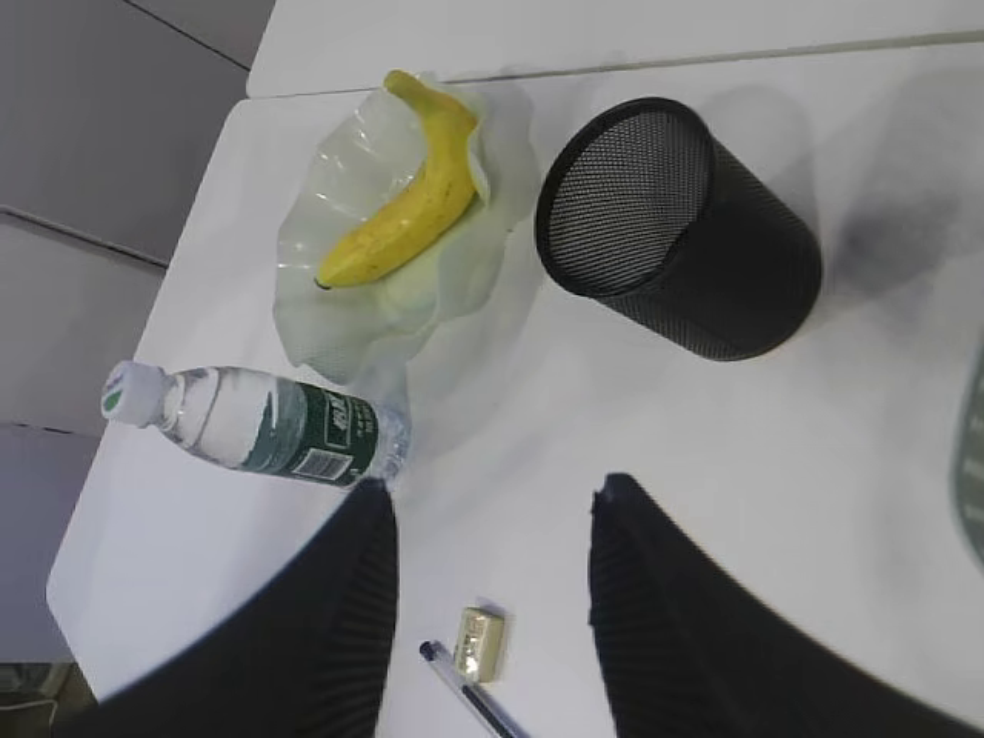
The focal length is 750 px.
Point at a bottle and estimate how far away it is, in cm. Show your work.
Position in the image: (240, 418)
Opposite edges: (106, 385), (403, 459)
Apparent size = sqrt((403 - 106)^2 + (459 - 385)^2) = 306 px
Real size ≈ 18.0 cm
Distance from the camera = focal length * real size / apparent size = 750 * 18.0 / 306 = 44.1 cm
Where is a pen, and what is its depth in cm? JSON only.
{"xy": [435, 654], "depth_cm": 42.6}
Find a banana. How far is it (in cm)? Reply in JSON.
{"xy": [411, 222], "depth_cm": 51.4}
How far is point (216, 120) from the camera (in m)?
1.426
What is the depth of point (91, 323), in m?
1.329
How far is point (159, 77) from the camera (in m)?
1.346
